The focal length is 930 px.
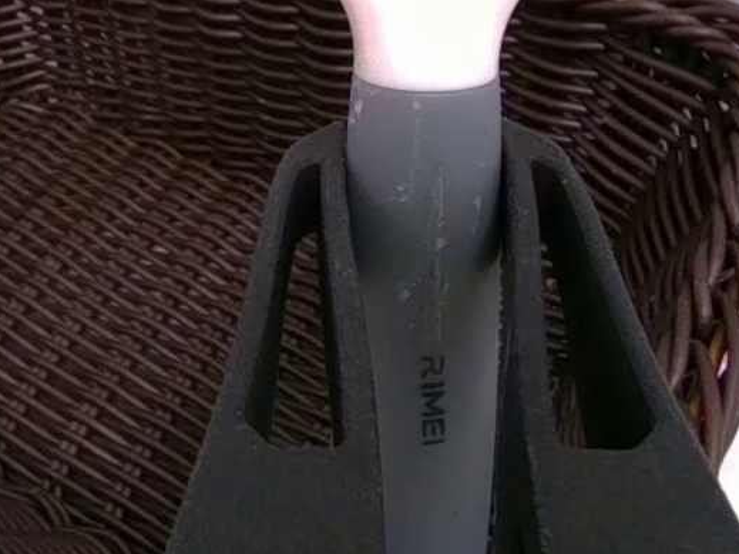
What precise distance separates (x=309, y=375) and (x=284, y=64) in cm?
9.6

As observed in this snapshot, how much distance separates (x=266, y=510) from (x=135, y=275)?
231 millimetres

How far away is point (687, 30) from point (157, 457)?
176 millimetres

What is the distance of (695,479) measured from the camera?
7.7cm

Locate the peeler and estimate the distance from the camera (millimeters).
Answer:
(427, 7), 104 millimeters

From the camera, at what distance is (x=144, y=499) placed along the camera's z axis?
253 millimetres

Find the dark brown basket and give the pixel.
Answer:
[40,278]

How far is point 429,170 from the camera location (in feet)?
0.357

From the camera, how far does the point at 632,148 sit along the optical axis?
24.1 centimetres

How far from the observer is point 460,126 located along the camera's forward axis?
10.7 cm

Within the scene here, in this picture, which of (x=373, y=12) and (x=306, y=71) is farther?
(x=306, y=71)

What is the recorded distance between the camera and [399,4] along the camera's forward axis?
0.104 metres

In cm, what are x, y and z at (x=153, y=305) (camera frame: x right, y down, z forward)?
(-6.8, 0.8, 28.7)

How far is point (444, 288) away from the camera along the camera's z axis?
11.6cm

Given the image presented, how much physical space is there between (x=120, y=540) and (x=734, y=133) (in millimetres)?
179

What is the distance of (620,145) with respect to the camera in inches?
9.54

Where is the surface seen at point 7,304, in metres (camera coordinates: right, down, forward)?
(-0.114, 0.008, 0.289)

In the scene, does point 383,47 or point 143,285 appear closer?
point 383,47

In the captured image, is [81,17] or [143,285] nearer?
[143,285]
